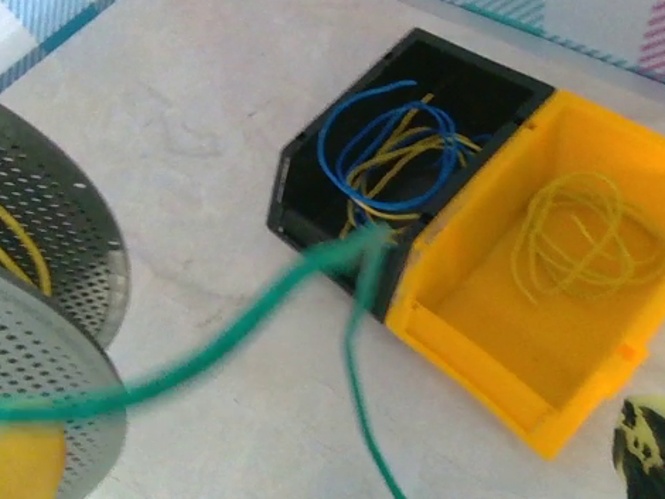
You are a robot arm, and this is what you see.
The longest measurement of the yellow box near (541, 361) is around 18.2 cm.
A straight line from the yellow box near (541, 361) to the black box near (487, 96) would be 18.1 cm long.
The physical width of the yellow box near (541, 361) comes out to 12.4 cm.
The black box near (487, 96) sits 38.9 cm from the camera.
